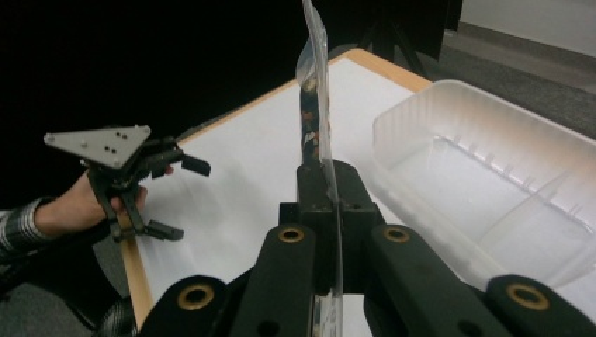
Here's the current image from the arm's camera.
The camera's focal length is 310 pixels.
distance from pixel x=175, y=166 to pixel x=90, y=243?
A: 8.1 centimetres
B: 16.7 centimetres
B: 16.7 centimetres
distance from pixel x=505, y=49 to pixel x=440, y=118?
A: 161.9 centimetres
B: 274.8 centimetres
A: 161.9 centimetres
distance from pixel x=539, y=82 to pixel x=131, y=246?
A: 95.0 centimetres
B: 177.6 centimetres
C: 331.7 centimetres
B: 177.6 centimetres
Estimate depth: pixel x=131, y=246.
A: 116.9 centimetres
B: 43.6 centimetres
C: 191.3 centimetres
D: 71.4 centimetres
B: 43.6 centimetres
